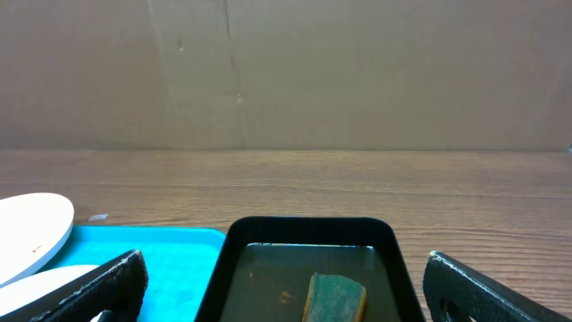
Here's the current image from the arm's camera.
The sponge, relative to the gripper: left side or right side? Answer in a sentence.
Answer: Pretty sure it's right.
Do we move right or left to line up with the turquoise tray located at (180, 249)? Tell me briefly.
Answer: Left.
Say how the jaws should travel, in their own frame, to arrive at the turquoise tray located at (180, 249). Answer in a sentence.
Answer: You'd move 132 mm left, 185 mm down and 213 mm forward.
